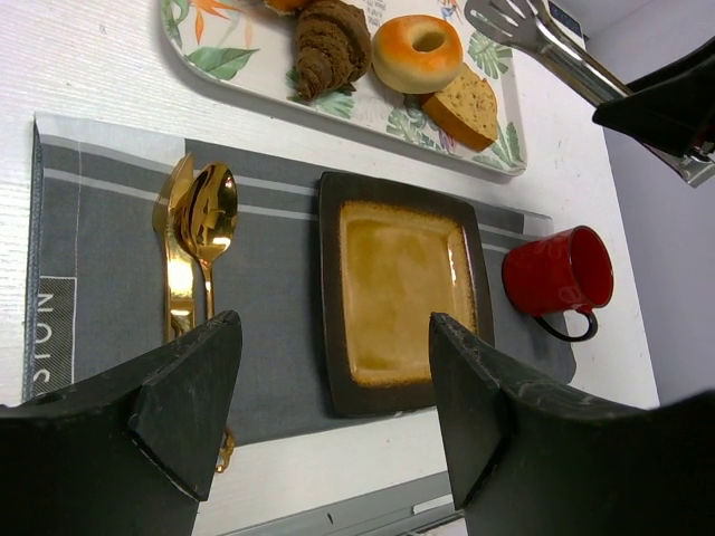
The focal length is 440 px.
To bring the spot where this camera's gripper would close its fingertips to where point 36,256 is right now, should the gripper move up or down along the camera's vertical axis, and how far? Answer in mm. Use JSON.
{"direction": "up", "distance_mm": 26}

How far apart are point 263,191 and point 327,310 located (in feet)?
0.350

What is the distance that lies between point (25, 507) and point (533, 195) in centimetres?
62.1

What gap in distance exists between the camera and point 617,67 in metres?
0.818

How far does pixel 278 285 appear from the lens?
0.338 m

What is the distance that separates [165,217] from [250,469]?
183 mm

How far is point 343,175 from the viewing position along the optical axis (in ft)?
1.219

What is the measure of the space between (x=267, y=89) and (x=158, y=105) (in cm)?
9.4

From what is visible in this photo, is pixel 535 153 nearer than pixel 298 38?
No

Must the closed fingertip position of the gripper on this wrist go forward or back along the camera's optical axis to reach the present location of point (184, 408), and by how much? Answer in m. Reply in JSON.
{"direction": "back", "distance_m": 0.050}

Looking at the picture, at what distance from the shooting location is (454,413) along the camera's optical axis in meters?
0.113

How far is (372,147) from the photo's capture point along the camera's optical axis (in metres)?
0.432

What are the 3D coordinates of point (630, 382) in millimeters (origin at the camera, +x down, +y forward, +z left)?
(163, 642, -417)

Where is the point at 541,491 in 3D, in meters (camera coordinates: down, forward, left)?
(0.033, 0.065, -0.029)

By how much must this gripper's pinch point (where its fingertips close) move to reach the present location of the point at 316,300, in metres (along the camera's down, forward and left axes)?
(0.006, 0.204, 0.021)

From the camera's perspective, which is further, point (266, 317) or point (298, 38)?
point (298, 38)

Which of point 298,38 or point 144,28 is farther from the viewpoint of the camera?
point 298,38

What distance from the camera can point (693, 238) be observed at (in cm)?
70.1

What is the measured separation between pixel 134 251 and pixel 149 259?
0.010 metres

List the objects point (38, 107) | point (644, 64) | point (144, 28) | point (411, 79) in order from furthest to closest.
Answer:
point (644, 64) > point (411, 79) > point (144, 28) > point (38, 107)

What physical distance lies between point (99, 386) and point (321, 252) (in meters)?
0.262

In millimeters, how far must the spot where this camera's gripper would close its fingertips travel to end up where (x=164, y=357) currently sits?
62

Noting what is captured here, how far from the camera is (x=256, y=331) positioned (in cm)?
32.0

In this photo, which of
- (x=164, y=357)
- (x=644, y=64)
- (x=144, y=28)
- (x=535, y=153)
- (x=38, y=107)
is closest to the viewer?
(x=164, y=357)

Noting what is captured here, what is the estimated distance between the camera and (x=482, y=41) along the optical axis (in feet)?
1.916

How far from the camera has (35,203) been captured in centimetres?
25.7

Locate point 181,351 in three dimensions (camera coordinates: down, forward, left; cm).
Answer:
(1.9, 10.4, 4.0)
